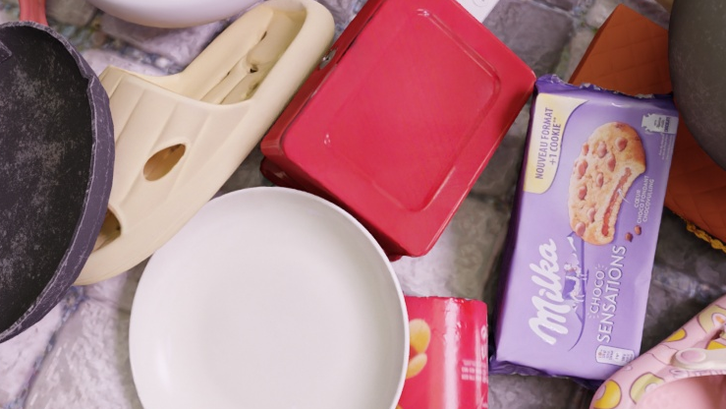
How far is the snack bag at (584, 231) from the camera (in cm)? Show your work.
Edge pixels: (610, 91), (562, 377)
Actual span ≈ 19.0 cm
Span in pixels = √((610 − 562)² + (377 − 91)²) = 290 px
Focal length ≈ 900 px
Depth = focal length × actual span / span in pixels = 900 × 19.0 / 290 = 59.0 cm
